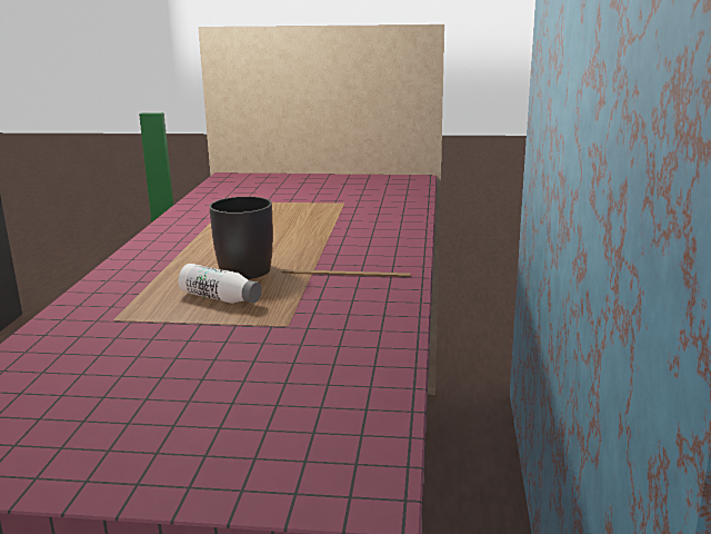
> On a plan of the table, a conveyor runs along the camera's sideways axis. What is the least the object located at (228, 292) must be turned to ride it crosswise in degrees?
60 deg
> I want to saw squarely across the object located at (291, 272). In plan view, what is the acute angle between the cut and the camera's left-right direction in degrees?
82 deg
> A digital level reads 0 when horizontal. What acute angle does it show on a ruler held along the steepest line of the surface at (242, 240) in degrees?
87 deg
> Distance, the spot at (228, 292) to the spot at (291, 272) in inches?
6.2 in
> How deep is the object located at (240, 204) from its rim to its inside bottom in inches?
4.0 in
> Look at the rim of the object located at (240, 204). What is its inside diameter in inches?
3.6 in
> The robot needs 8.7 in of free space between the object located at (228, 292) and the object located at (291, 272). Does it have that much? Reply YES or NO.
NO
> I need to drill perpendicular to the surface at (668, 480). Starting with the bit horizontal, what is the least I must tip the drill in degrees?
0 deg
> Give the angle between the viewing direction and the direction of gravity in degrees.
70 deg
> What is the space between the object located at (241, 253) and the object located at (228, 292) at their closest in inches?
1.8 in
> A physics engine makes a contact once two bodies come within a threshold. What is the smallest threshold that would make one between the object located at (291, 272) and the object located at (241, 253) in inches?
0.8 in
